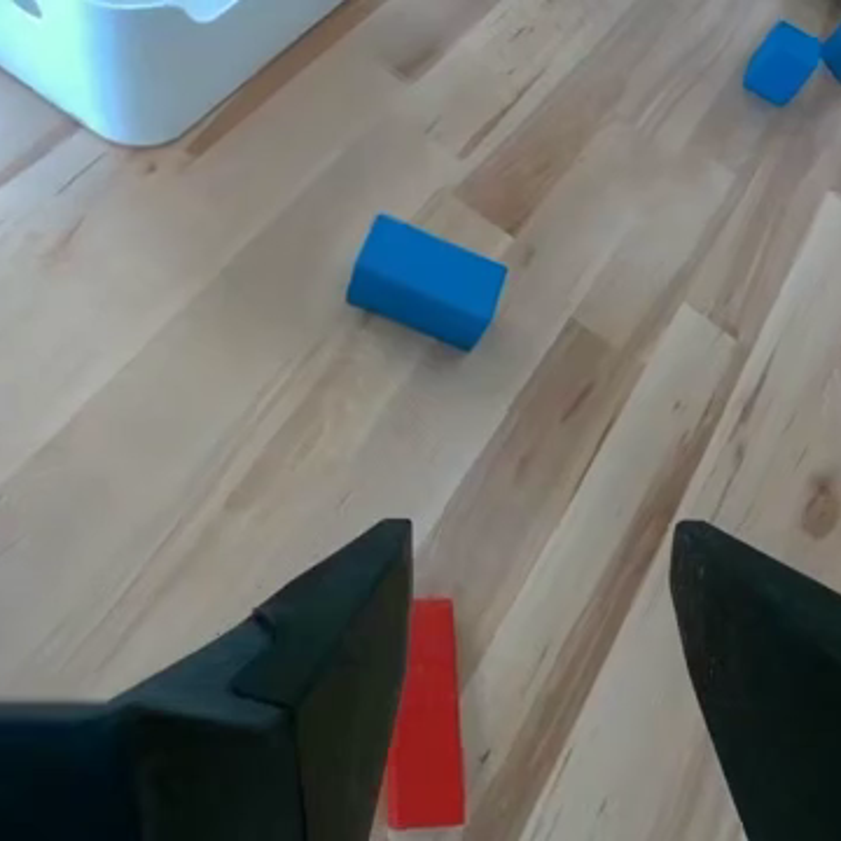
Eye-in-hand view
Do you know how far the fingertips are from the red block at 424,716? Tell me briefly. The red block at 424,716 is 0.181 meters away.
